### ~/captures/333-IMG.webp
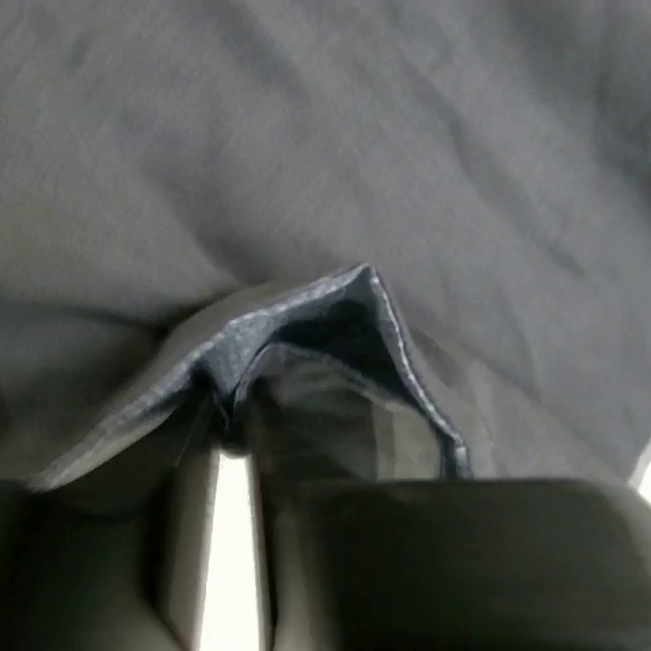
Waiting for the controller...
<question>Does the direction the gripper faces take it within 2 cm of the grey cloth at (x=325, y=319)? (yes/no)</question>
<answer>No.</answer>
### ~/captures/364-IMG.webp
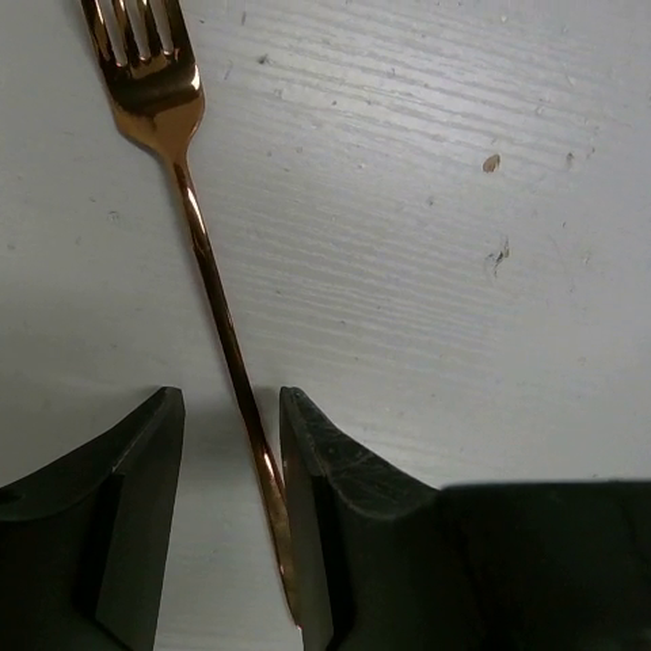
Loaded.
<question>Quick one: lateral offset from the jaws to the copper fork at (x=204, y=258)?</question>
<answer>Left by 0.6 cm.</answer>
